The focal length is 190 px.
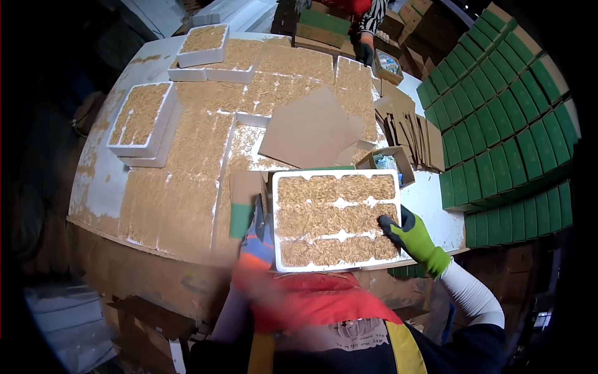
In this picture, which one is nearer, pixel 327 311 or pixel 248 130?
pixel 327 311

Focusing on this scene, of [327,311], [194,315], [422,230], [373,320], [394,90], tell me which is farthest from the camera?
[194,315]

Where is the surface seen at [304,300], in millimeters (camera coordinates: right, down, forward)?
(14, 168, 246)

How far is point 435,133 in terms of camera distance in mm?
760

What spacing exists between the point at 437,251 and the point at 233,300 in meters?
0.376

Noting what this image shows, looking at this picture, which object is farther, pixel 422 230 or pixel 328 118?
pixel 328 118

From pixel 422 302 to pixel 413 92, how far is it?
191.4 cm

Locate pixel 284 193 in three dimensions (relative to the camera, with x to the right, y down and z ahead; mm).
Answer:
(-18, 12, 340)

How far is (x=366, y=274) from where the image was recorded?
133.4 cm

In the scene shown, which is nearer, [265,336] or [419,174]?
[265,336]

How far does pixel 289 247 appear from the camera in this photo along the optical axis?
1.077 ft

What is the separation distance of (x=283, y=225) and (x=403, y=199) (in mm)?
619

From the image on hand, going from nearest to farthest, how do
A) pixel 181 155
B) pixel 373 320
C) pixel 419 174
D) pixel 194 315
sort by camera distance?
pixel 373 320
pixel 181 155
pixel 419 174
pixel 194 315

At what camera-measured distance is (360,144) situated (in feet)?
2.404

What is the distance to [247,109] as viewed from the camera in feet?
2.005

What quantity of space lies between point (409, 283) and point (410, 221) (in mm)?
1514

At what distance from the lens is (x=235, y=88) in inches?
24.73

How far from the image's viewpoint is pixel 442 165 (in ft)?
2.495

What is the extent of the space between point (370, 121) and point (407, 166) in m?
0.233

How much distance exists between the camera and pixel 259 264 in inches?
12.47

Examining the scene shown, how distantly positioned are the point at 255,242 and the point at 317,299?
0.148 metres

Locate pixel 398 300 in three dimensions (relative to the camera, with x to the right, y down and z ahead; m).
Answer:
(0.975, 1.064, 1.364)

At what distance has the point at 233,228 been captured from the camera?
1.683 feet
